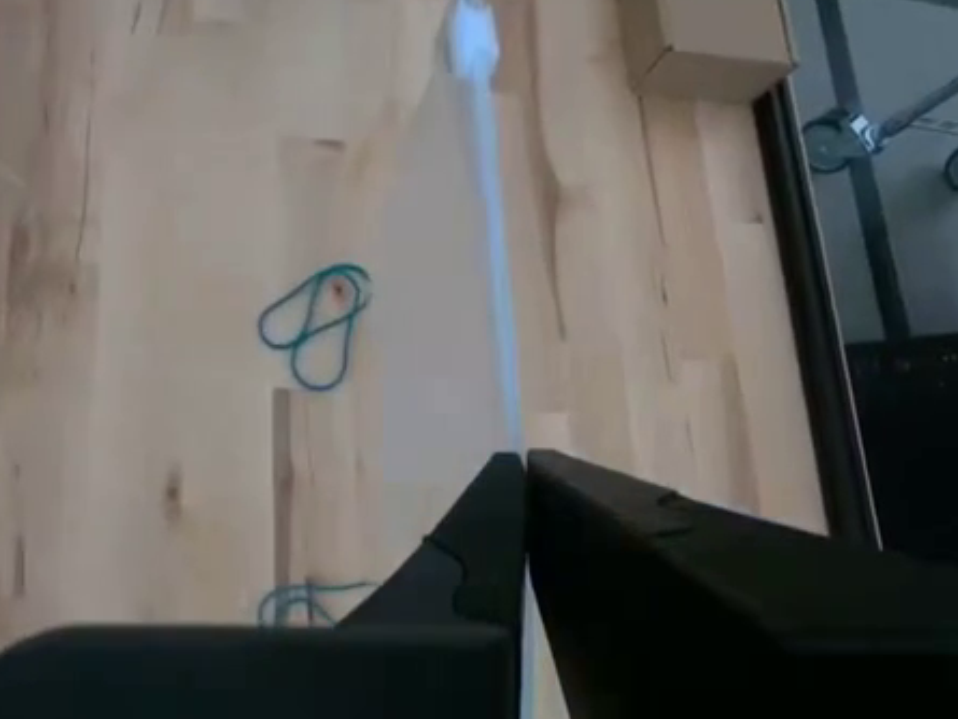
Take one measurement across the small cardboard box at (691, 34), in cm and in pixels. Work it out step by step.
True size ~ 11.7 cm
Opposite edges: (623, 34), (789, 34)
Size in the image = 789 - 623 = 166 px
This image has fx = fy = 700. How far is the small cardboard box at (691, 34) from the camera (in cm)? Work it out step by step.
Depth = focal length * true size / size in the image = 700 * 11.7 / 166 = 49.3 cm
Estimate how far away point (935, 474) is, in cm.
68.6
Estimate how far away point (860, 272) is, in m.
1.469
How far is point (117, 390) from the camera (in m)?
0.364
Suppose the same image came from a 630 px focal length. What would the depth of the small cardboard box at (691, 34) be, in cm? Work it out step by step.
Depth = focal length * true size / size in the image = 630 * 11.7 / 166 = 44.4 cm
